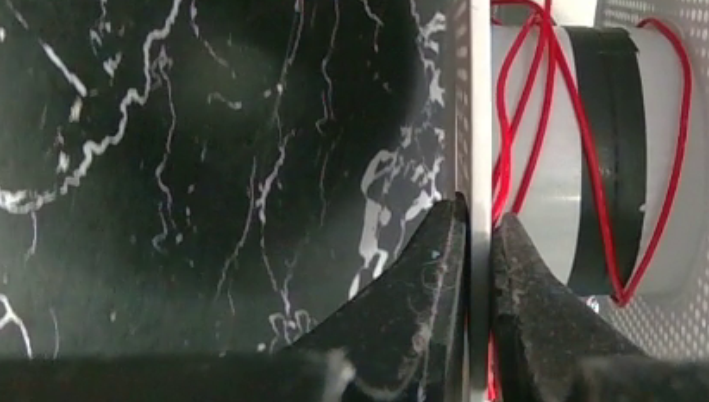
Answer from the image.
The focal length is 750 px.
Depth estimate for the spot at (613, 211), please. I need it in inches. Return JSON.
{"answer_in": 7.4}
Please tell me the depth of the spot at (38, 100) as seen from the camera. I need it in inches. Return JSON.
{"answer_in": 8.2}
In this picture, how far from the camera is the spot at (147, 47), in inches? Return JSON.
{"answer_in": 8.8}
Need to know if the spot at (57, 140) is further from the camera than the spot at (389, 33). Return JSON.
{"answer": false}
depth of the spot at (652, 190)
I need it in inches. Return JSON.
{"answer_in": 7.3}
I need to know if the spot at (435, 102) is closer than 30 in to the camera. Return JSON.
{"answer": true}
